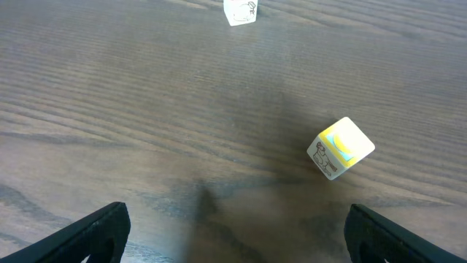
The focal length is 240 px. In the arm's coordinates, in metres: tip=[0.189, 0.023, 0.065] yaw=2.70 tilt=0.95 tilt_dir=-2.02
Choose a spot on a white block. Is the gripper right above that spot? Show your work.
White block: pixel (341, 146)
Spot straight below the gripper: (230, 234)
Gap right in the image ≈ 0.074 m
Gap up in the image ≈ 0.054 m
Image right, in the arm's axes = (cos(yaw), sin(yaw)) = (cos(2.70), sin(2.70)) = (-0.904, 0.427)
Image up, in the arm's axes = (-sin(yaw), cos(yaw)) = (-0.427, -0.904)
Move = gap right × image right + gap up × image up = 0.074 × (-0.904, 0.427) + 0.054 × (-0.427, -0.904) = (-0.090, -0.017) m
New position = tip + move = (0.189, 0.023) + (-0.090, -0.017) = (0.099, 0.006) m
Distance to move = √((-0.090)² + (-0.017)²) = 0.092 m
Lined up (within 0.02 m)? 0.092 ≥ 0.02, so no
